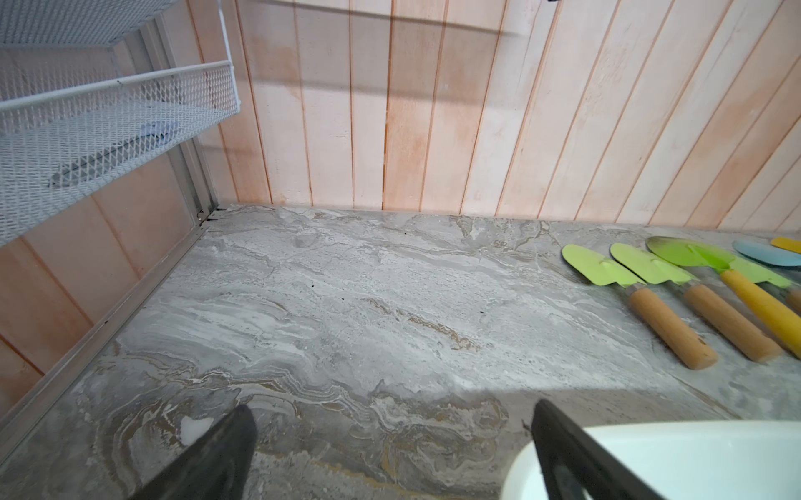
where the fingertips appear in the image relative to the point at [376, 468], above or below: above
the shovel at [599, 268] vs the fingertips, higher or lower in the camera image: higher
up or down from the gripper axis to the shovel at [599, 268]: down
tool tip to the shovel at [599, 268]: 34.3 centimeters
